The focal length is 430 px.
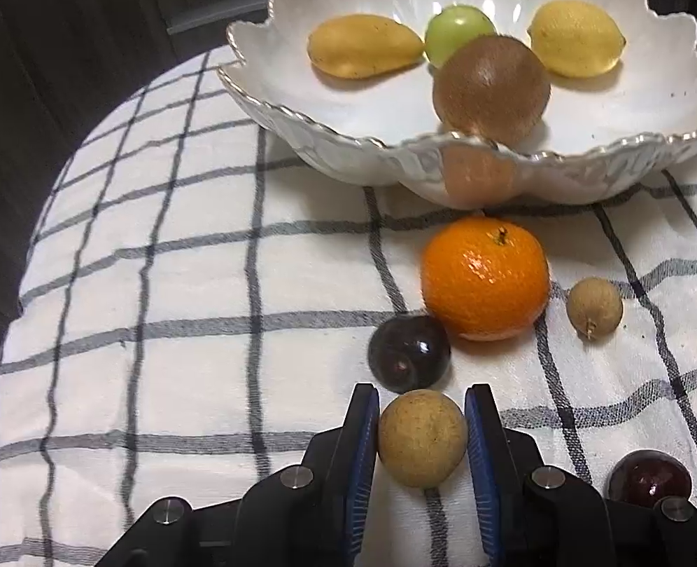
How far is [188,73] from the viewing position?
0.35m

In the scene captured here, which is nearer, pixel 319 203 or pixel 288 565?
pixel 288 565

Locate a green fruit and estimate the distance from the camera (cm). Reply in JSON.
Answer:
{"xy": [458, 29], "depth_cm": 22.4}

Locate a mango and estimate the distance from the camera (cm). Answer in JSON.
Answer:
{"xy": [363, 45], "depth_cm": 23.9}

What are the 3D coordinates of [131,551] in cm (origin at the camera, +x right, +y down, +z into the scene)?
(-4.0, 4.5, 5.7)

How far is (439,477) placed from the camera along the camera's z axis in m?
0.11

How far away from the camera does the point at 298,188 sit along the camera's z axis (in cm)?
22.6

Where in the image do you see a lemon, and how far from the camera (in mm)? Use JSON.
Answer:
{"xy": [577, 40], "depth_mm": 202}

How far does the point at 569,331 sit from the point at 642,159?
0.07m

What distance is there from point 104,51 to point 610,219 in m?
0.94

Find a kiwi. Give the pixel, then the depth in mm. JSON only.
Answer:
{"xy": [490, 89], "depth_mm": 176}

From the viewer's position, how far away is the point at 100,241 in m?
0.23

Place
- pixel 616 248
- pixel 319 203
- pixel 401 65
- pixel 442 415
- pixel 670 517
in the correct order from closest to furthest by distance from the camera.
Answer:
pixel 670 517 → pixel 442 415 → pixel 616 248 → pixel 319 203 → pixel 401 65

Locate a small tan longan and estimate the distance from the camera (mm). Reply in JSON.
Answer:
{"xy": [422, 436], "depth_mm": 104}

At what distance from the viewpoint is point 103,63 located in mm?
715

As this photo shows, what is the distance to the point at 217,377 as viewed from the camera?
170mm

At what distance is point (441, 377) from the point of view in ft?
0.50

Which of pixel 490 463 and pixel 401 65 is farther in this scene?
pixel 401 65

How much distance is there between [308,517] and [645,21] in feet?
1.09

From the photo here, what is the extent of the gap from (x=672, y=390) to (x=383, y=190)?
0.16m

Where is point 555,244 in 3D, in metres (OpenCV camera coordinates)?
(0.093, -0.018, 0.177)

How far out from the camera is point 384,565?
11.8 cm

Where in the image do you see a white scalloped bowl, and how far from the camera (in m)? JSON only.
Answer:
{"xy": [657, 148], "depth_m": 0.115}
